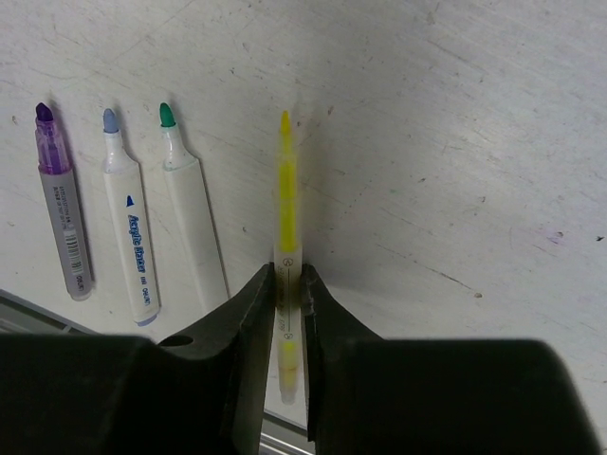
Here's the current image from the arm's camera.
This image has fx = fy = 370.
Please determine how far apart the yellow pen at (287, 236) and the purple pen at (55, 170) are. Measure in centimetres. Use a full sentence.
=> The actual distance between the yellow pen at (287, 236) and the purple pen at (55, 170) is close to 9.1 centimetres.
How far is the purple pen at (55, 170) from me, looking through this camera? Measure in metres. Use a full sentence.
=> The z-distance from the camera to the purple pen at (55, 170) is 0.137 metres.
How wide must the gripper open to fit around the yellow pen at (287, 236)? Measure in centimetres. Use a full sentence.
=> In reality, the yellow pen at (287, 236) is 1.0 centimetres wide.
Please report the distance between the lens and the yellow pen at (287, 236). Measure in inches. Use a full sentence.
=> In this image, the depth of the yellow pen at (287, 236) is roughly 5.2 inches.
